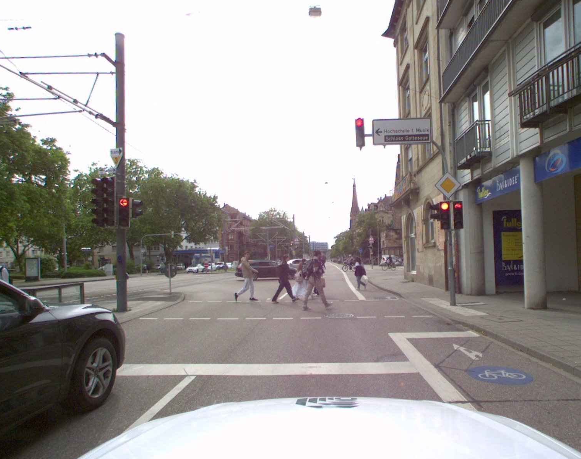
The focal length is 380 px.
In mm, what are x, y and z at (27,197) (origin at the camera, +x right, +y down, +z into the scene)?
(-23706, -2744, 36641)

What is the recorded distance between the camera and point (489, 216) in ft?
42.2

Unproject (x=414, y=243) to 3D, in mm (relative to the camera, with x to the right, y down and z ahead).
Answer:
(7466, 832, 21699)

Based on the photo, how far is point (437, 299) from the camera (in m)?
12.3

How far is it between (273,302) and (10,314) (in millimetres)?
9838

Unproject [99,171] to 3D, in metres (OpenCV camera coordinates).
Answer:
(-5.24, -1.56, 11.10)

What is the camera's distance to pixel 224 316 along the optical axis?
989 cm

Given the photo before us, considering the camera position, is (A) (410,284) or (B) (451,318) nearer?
(B) (451,318)

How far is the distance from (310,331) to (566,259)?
35.2 ft

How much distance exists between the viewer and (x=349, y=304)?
11782mm

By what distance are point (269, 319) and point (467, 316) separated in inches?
186

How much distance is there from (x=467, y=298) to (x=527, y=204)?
161 inches

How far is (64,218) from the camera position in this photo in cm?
4300

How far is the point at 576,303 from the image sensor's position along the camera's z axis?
942 cm

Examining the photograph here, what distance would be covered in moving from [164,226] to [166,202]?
14.9 feet

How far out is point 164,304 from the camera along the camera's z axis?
12.9 meters

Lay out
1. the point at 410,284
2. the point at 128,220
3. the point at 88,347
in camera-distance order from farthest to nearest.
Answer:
the point at 410,284
the point at 128,220
the point at 88,347

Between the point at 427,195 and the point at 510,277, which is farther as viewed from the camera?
the point at 427,195

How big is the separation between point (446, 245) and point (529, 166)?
539 centimetres

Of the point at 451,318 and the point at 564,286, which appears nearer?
the point at 451,318

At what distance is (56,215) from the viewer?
41.7 meters

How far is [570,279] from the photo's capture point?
12.4 metres

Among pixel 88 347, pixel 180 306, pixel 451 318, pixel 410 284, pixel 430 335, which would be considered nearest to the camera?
pixel 88 347
